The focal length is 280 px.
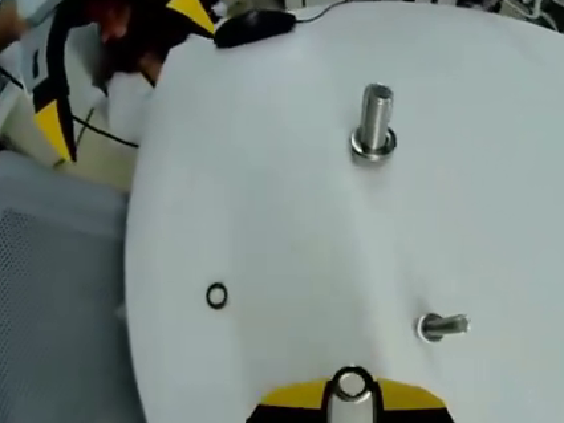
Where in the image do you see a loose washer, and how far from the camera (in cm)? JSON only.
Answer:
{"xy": [218, 295], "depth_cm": 19.7}

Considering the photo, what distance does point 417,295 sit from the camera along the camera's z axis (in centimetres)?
16.6

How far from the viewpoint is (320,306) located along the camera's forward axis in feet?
0.582

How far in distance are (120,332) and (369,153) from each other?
10.17 inches

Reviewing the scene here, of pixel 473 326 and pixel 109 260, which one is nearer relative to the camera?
pixel 473 326

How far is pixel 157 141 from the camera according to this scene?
28.7 cm

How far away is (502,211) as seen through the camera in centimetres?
17.6

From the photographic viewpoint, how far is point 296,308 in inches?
7.11

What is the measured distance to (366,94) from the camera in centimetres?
16.3

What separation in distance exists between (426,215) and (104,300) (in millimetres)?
289

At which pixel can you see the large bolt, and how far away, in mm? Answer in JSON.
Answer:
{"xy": [370, 121], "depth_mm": 177}

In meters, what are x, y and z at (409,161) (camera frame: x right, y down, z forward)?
(0.101, -0.044, 0.211)

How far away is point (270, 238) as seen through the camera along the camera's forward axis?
0.206 metres

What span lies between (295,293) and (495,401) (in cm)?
16.7

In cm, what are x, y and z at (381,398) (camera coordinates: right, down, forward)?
(3.2, 6.3, 7.6)

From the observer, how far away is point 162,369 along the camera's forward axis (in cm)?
18.2

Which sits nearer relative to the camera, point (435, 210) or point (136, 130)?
point (435, 210)

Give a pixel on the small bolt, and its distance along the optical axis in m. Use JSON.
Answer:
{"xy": [443, 325], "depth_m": 0.118}

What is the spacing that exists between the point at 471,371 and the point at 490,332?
1.25 inches

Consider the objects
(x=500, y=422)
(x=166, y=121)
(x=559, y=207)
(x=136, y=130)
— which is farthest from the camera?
(x=136, y=130)
